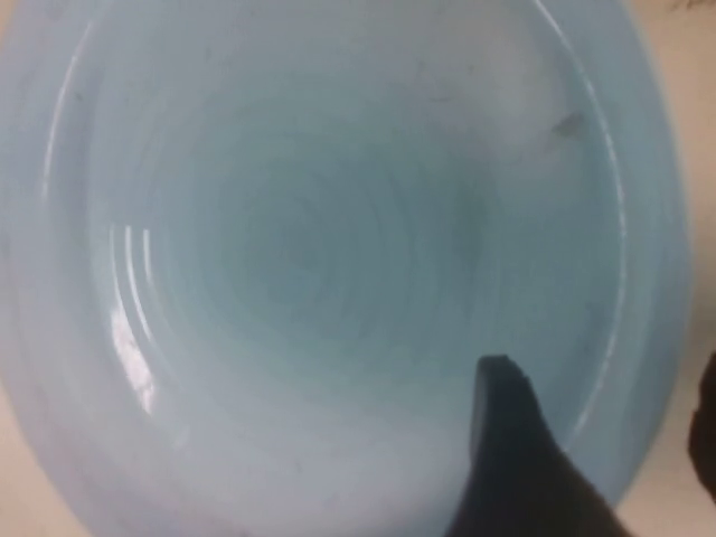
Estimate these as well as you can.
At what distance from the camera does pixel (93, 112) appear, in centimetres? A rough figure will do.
21 cm
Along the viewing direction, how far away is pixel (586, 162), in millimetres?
147 mm
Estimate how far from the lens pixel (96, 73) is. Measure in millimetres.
210 mm
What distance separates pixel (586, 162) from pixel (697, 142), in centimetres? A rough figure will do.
2 cm
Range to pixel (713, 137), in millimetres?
132 mm
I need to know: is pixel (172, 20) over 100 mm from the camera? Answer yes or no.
Yes
